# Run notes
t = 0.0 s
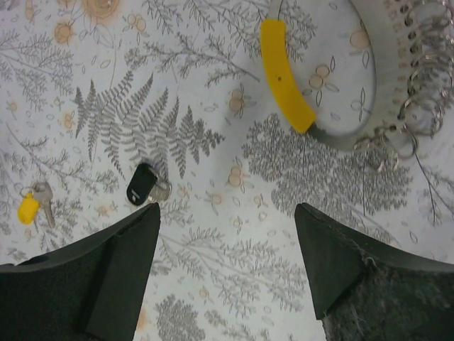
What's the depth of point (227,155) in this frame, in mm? Around 225 millimeters.
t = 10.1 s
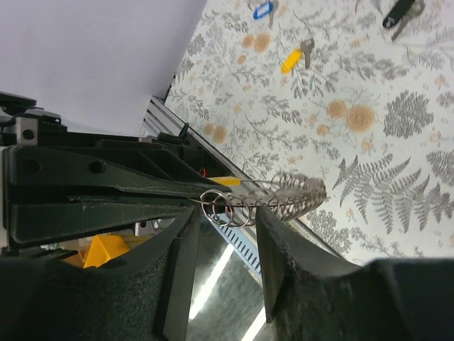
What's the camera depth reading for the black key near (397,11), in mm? Around 377 millimeters.
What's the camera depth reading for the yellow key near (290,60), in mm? Around 494 millimeters.
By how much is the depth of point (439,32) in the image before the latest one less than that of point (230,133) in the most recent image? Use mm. 418 millimeters.
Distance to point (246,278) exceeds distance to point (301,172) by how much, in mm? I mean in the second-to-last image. Around 35 millimeters.
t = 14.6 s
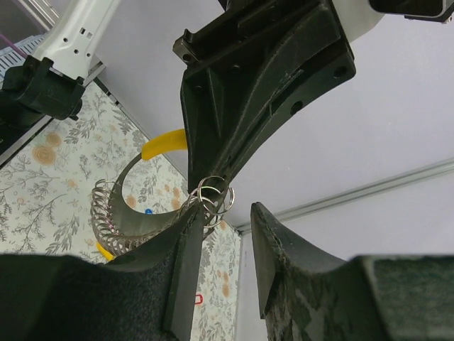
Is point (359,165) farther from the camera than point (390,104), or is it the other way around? Point (359,165).
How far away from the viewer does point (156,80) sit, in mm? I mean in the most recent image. Around 727 millimeters.
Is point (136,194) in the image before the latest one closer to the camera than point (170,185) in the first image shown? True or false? True.
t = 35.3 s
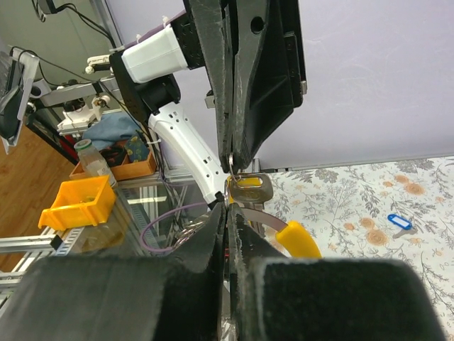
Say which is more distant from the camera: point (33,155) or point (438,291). Point (33,155).
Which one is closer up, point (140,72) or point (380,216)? Point (140,72).
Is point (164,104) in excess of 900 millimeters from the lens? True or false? False.
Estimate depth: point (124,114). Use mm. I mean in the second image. Around 796 millimeters.
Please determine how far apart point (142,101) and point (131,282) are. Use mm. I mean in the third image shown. Around 792 millimeters.
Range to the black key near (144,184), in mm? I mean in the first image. Around 251 millimeters.
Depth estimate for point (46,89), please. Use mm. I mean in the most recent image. Around 677 millimeters.
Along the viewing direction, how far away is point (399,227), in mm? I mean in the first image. Around 192 millimeters.
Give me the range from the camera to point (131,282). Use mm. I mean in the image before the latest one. Around 47 millimeters.
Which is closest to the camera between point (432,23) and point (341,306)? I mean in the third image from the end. Point (341,306).
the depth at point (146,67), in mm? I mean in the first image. Around 233 millimeters.
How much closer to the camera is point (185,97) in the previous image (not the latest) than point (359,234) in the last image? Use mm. 381 millimeters.
